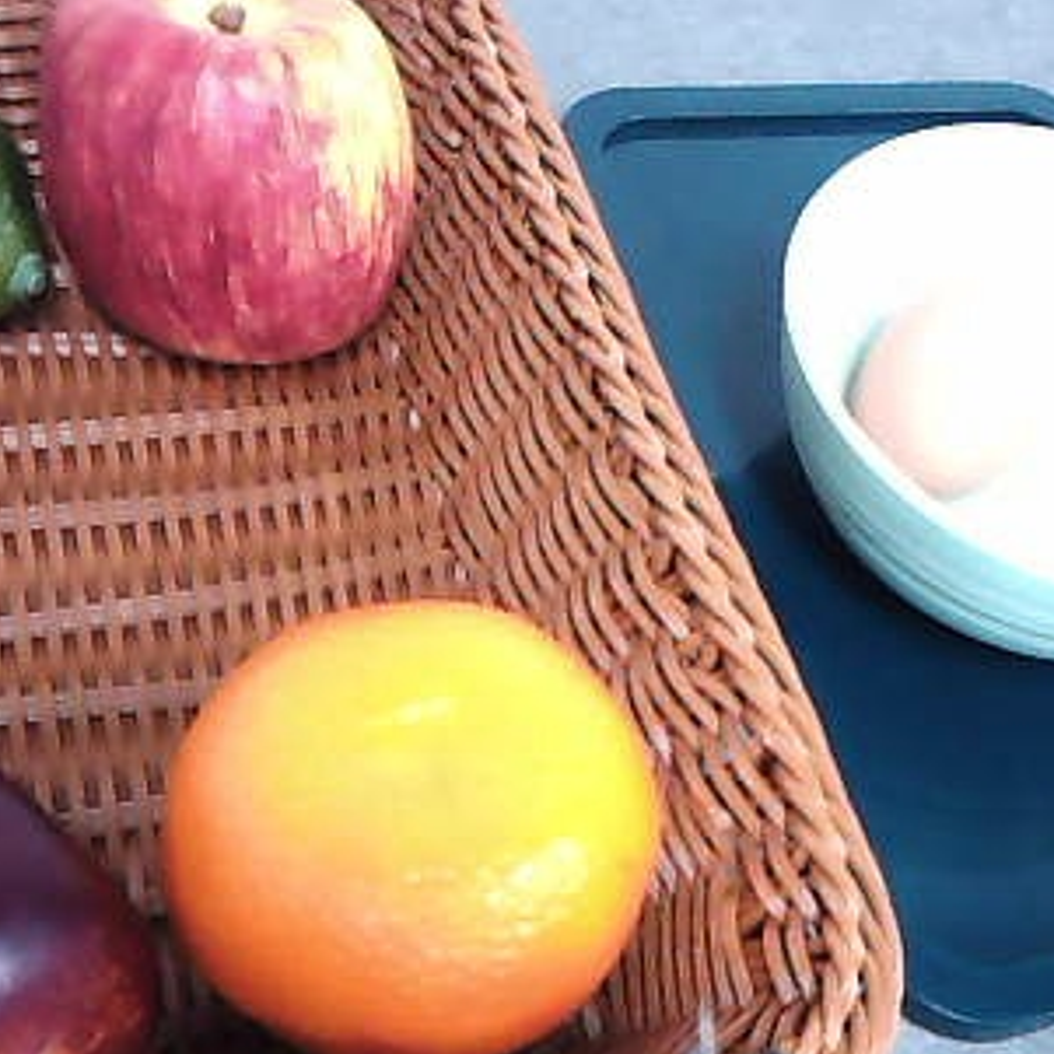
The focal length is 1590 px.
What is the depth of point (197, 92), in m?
0.287
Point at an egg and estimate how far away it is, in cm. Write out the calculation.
Location: (961, 390)
Edges: (910, 309), (1017, 456)
Apparent size = sqrt((1017 - 910)**2 + (456 - 309)**2) = 182 px
Physical size ~ 4.4 cm
Depth = focal length * physical size / apparent size = 1590 * 4.4 / 182 = 38.4 cm
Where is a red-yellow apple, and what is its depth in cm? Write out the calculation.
Location: (222, 110)
Edges: (43, 162), (411, 162)
Apparent size = 411 - 43 = 368 px
Physical size ~ 6.7 cm
Depth = focal length * physical size / apparent size = 1590 * 6.7 / 368 = 28.9 cm
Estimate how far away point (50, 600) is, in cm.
30.3
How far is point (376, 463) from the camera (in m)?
0.340
